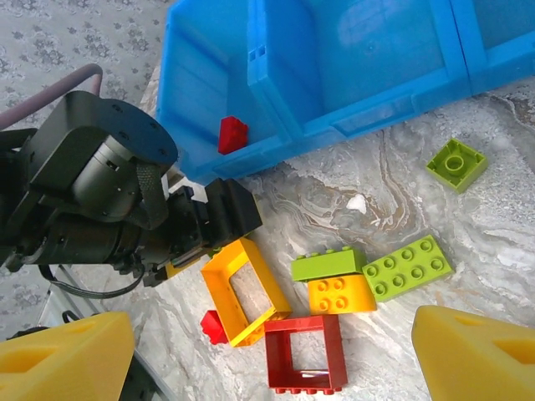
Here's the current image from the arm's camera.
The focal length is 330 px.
**Question:** how far should the hand go to the side and up or down to be in front of the red lego seen at [282, 379]
Give it in cm.
**Answer:** 1.3 cm to the right, 20.9 cm down

**Question:** How far to the left or right of where the gripper is pointing is the small green brick seen at [348, 261]? Give it in cm.
**Answer:** 6.8 cm to the right

**Question:** Is the green lego seen at [457, 164] positioned to the left or right of the gripper in this frame?
**Answer:** right

**Question:** Along the line the hand is pointing, how far ahead of the fingertips does the red lego seen at [282, 379] lie? Give it in cm.
**Answer:** ~13.4 cm

**Question:** How far must you still advance to be level with the small green brick seen at [348, 261]? Give it in cm.
**Answer:** ~16.2 cm

**Question:** What's the along-axis gap between the gripper tips and the green lego seen at [457, 164]? Give it in cm.
**Answer:** ~18.1 cm

